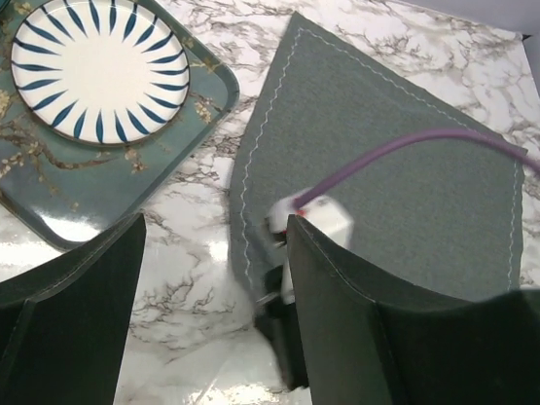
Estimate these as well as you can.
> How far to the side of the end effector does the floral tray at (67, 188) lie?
Left by 17.2 cm
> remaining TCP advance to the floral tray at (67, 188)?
Approximately 17.4 cm
